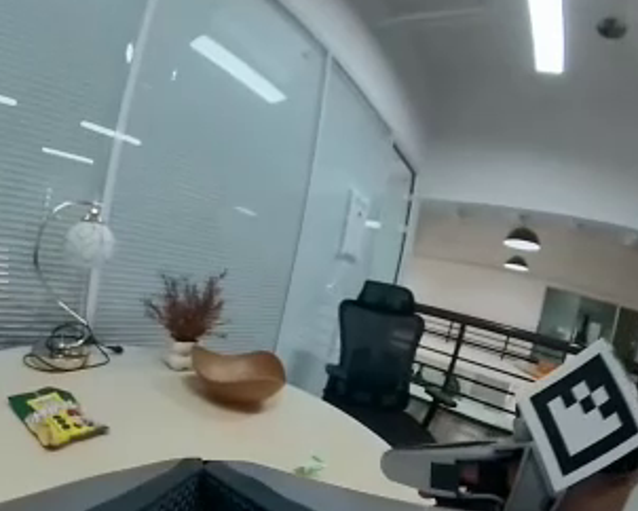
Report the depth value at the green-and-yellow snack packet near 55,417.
0.33 m

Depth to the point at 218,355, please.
0.75 m

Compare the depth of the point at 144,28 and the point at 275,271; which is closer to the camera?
the point at 144,28

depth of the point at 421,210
4.18 m

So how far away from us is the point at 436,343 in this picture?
3.80 m

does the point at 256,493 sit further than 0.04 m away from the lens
yes

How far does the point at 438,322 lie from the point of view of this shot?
3.86 m

